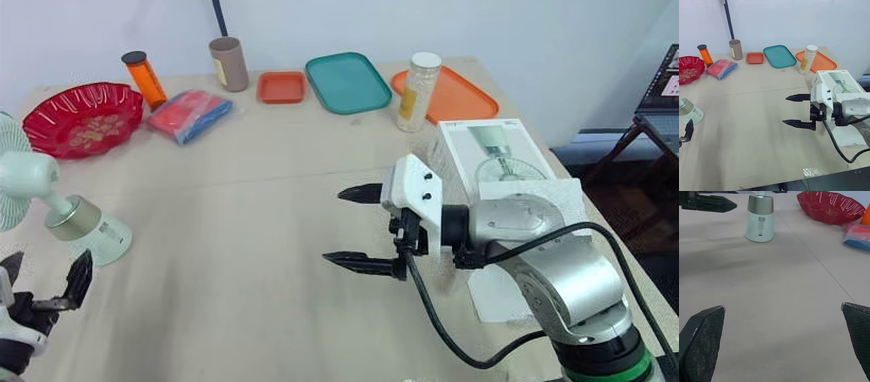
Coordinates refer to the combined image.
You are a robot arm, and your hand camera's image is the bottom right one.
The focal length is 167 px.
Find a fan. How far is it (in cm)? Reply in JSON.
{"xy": [759, 216], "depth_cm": 38.8}
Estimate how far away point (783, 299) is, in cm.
30.4
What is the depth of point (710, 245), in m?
0.397
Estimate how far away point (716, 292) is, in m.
0.299
